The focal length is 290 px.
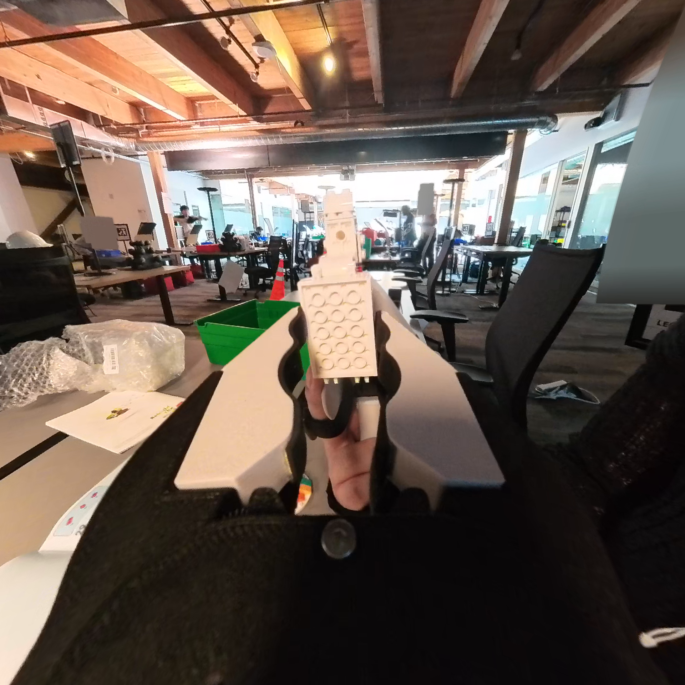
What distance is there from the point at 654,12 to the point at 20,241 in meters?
6.98

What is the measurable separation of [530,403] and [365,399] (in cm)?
209.3

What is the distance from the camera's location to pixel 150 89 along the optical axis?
4621 mm

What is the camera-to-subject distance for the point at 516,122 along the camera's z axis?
473.6 centimetres

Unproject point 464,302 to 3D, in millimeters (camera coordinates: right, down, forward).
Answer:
(1921, -639, 4532)

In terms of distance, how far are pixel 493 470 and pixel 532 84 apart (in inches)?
267.96

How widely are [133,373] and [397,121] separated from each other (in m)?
6.10

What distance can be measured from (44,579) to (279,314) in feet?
1.93

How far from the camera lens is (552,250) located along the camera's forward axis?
2.880ft

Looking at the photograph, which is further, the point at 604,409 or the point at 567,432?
the point at 567,432

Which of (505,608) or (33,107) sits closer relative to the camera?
(505,608)

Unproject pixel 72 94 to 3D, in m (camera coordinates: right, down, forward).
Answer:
(-4.318, -3.975, 4.597)

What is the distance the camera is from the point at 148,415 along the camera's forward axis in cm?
45.5

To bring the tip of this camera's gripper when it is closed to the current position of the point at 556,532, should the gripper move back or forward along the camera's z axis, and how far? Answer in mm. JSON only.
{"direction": "back", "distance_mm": 97}

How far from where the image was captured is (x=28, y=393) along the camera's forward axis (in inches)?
18.63

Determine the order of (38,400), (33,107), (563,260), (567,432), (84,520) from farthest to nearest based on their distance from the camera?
(33,107), (567,432), (563,260), (38,400), (84,520)

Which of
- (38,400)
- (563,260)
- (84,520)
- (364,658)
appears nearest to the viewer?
(364,658)

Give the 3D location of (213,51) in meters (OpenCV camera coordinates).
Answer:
(-1.809, -4.086, 4.031)

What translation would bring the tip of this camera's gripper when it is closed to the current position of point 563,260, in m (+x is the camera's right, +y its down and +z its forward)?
(0.607, -0.209, 0.639)

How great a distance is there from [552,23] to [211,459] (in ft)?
19.30

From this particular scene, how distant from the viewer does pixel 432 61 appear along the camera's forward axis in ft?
14.03

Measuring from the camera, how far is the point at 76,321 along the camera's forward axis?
1.79m

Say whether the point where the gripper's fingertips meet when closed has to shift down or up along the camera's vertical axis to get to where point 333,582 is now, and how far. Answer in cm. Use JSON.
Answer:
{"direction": "down", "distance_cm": 5.3}

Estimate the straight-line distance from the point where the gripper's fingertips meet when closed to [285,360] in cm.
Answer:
6.0

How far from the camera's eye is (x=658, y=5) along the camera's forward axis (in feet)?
10.70

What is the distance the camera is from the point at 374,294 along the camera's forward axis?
5.97 inches

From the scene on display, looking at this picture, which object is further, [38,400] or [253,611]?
[38,400]
